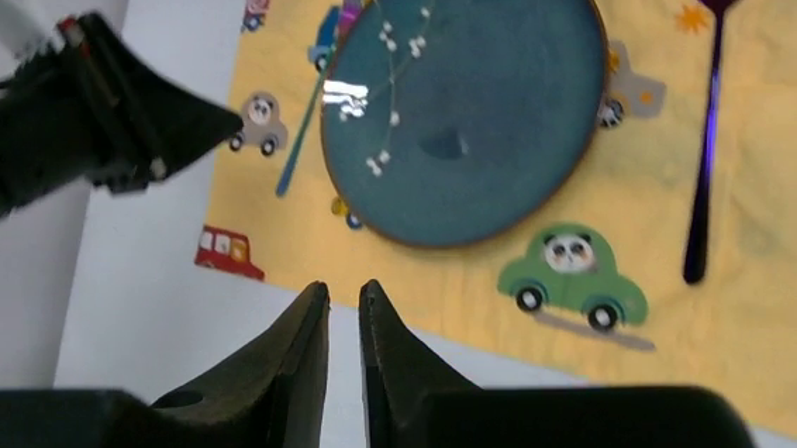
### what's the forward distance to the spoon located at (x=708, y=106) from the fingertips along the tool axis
Estimated 0.162 metres.

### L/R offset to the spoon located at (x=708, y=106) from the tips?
It's 0.197 metres to the right.

